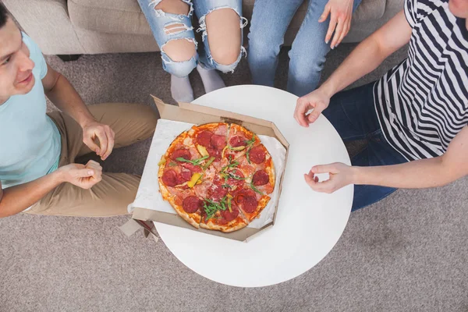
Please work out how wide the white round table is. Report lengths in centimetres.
54 centimeters
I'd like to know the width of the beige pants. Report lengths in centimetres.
40 centimeters
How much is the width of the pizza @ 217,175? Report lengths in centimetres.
32 centimeters
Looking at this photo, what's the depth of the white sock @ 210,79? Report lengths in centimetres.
196 centimeters
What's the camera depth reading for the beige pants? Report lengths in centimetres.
167 centimeters
